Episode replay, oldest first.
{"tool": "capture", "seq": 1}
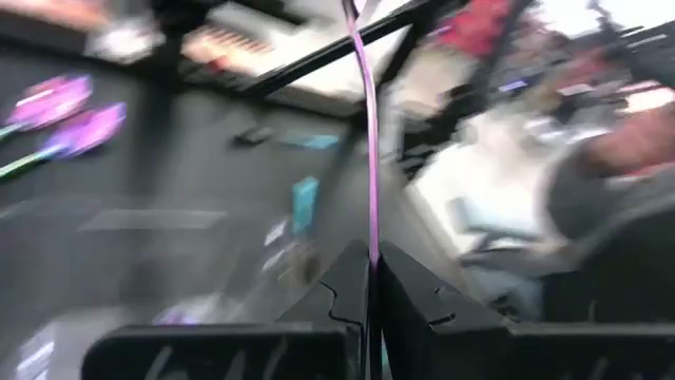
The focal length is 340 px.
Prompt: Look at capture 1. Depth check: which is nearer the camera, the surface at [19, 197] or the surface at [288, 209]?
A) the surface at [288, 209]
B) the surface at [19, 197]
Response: B

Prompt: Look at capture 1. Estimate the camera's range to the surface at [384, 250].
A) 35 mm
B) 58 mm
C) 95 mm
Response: C

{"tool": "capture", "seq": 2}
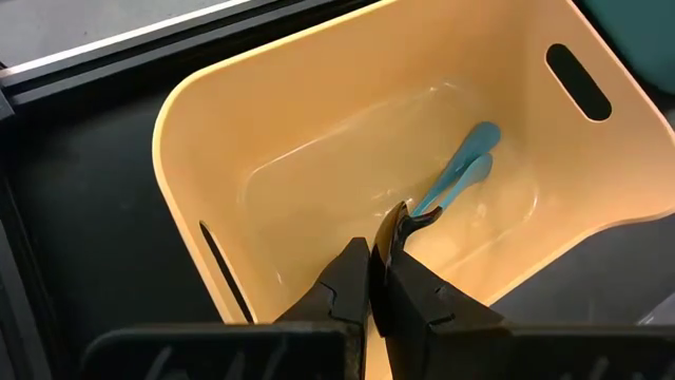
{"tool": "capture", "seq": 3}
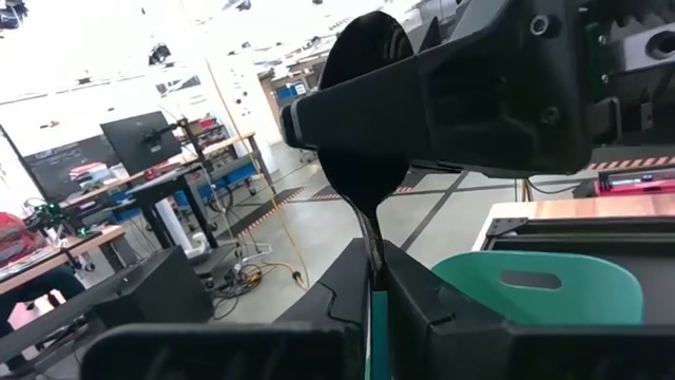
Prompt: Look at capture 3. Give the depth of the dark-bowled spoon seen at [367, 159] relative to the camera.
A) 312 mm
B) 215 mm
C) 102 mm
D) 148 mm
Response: C

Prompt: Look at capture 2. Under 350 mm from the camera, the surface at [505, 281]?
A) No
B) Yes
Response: B

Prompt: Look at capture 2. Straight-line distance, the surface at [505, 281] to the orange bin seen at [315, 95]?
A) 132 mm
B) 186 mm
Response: A

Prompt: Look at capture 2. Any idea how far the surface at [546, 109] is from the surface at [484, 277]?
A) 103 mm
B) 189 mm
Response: A

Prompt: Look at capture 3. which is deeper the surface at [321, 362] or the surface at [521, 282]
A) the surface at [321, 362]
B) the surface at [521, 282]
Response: B

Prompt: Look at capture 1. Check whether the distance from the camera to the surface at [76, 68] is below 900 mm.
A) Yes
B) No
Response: A

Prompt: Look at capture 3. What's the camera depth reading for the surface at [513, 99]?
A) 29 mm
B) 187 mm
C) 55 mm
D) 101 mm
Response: D

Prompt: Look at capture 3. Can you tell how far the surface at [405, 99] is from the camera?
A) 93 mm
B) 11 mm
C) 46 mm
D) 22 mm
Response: A

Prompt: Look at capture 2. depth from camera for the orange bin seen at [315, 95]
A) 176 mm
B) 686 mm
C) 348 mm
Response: A

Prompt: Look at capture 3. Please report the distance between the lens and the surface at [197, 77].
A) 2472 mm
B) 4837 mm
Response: B

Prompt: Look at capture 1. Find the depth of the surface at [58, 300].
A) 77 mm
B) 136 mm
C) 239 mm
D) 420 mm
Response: C

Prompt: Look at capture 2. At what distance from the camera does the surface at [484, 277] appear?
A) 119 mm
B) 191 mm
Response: B

